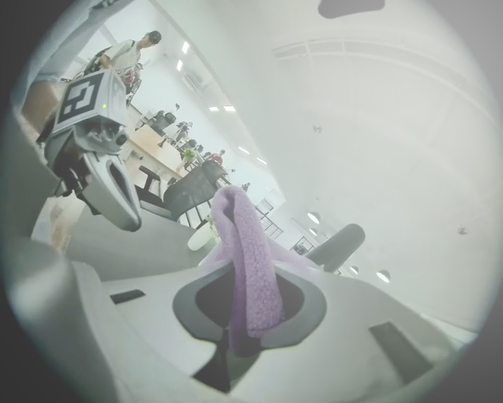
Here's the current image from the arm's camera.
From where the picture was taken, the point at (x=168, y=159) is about 1.2 meters away.
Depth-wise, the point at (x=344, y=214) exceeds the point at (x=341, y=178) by 1.0 meters.
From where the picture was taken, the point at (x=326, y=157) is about 2.7 meters away.
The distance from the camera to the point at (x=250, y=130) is 2.5 meters.
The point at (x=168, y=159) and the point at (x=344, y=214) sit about 5.1 meters from each other.
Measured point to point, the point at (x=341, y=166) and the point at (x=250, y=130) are 2.4 meters apart.
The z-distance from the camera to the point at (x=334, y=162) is 2.6 meters.
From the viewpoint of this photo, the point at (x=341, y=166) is 2.5 meters away.
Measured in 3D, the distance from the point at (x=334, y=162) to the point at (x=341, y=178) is 0.5 meters.
